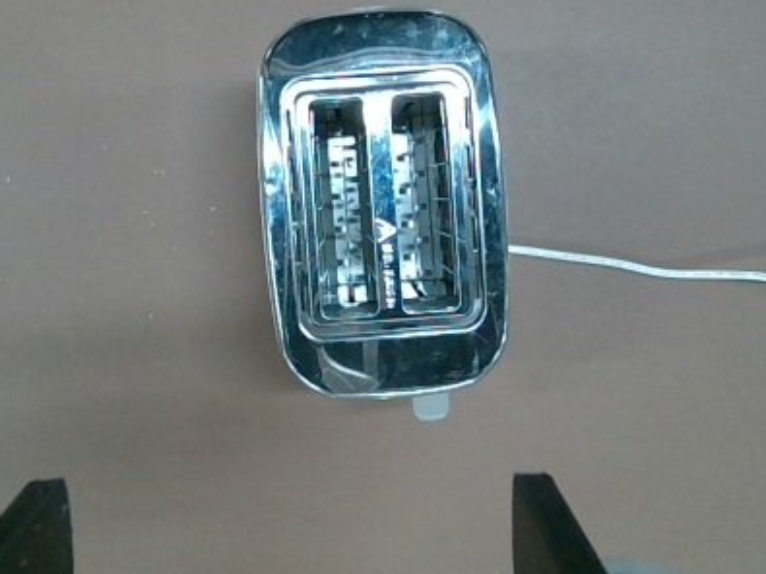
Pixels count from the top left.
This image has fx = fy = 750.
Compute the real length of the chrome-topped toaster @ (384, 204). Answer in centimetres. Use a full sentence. In the real world, the longest dimension of the chrome-topped toaster @ (384, 204) is about 24.7 centimetres.
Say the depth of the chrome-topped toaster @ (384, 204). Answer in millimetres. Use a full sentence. Looking through the camera, the chrome-topped toaster @ (384, 204) is about 480 millimetres away.
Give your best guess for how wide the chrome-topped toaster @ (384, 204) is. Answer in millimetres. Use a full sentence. From the image, the width of the chrome-topped toaster @ (384, 204) is estimated at 154 millimetres.
